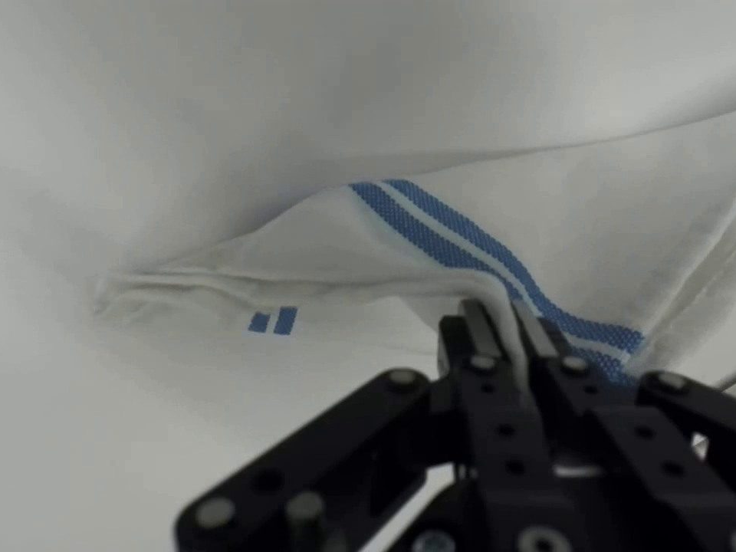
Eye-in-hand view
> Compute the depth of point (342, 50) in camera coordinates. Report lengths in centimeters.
Its depth is about 26.1 cm.
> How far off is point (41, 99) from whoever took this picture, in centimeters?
24.8 cm.
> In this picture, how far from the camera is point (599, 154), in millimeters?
300 mm.
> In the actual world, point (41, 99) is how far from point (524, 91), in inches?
Estimated: 8.9 in.
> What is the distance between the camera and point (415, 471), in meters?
Estimated at 0.122 m.
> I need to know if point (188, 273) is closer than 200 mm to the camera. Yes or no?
No
